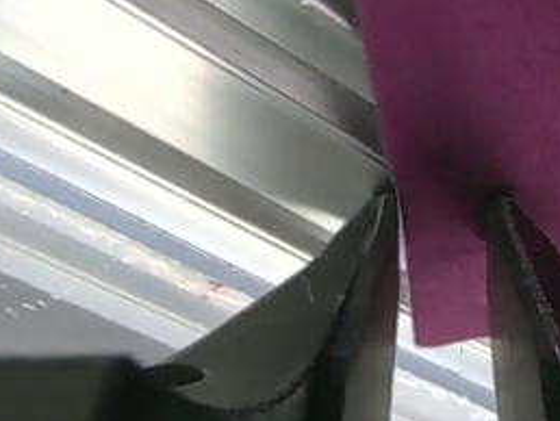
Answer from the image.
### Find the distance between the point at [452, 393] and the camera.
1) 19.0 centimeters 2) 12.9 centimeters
1) 19.0 centimeters

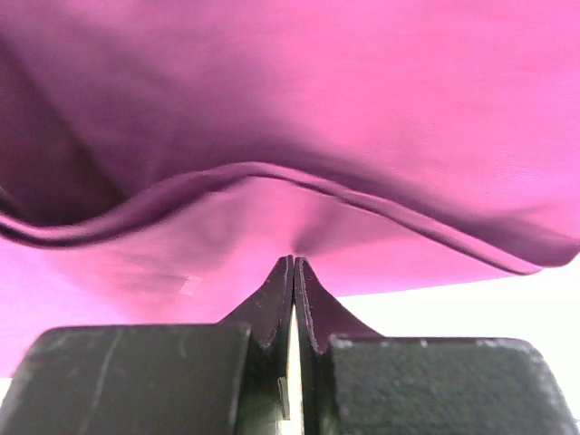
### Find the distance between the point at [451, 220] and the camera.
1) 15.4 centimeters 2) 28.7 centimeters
1) 15.4 centimeters

